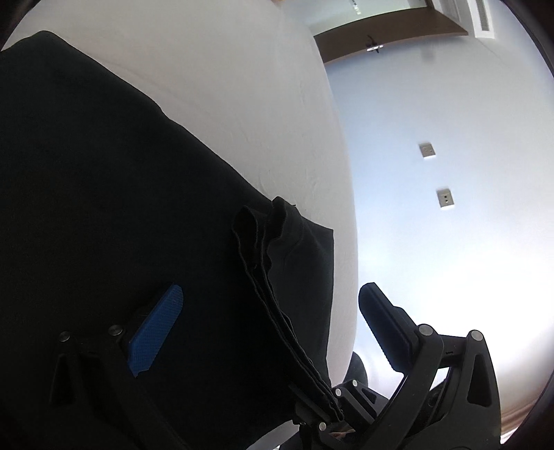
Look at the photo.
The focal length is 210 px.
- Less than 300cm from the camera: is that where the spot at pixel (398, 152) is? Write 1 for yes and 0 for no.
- 1
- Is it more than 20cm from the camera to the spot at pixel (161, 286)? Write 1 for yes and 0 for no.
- 0
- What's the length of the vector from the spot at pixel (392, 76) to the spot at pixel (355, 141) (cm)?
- 94.8cm
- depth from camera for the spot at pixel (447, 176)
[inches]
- 52.0in
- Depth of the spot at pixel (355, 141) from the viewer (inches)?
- 67.5in
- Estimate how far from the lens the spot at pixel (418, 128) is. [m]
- 1.438m
